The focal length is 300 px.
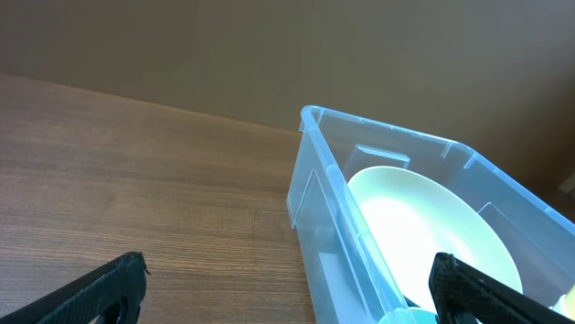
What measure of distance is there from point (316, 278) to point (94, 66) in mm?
519

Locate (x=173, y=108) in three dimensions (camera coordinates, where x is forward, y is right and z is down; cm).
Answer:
(57.3, -22.1, -10.3)

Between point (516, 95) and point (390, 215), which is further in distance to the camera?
point (516, 95)

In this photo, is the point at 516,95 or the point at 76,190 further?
the point at 516,95

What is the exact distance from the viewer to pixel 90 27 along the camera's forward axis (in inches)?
19.31

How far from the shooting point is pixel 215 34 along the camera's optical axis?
1.709ft

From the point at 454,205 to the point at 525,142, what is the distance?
23.61 inches

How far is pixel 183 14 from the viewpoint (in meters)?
0.50

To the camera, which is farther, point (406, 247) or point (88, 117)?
point (88, 117)

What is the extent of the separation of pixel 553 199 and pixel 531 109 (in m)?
0.26

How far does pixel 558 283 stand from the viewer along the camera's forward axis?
0.31 meters

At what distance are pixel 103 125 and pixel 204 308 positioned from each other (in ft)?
1.11

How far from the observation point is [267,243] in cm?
34.5

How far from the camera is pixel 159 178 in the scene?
385 millimetres

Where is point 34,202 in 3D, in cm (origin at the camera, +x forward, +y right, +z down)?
(29.8, -25.5, 4.1)

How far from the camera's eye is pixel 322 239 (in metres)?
0.29

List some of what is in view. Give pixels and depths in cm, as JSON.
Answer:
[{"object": "white bowl", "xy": [426, 224], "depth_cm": 37.9}, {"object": "container", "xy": [380, 146], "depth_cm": 42.3}]

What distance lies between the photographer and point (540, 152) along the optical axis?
2.687 ft
